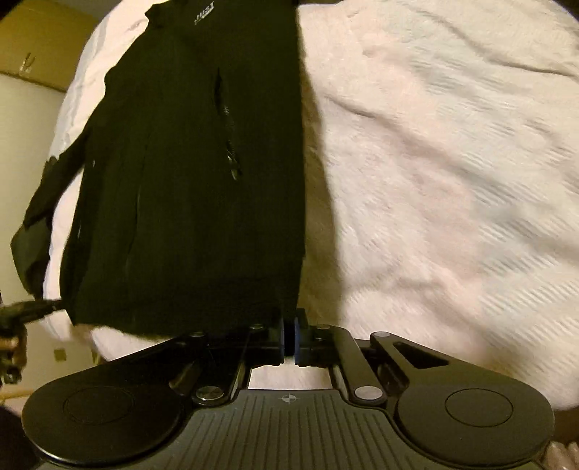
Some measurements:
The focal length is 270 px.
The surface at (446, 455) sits 34 millimetres from the camera.
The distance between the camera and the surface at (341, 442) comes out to 42 millimetres.
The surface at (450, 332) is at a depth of 158 millimetres.
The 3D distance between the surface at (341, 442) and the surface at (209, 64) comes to 302 millimetres.
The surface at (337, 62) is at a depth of 195 millimetres.
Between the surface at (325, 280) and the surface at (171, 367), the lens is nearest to the surface at (171, 367).
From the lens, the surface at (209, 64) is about 216 millimetres away.
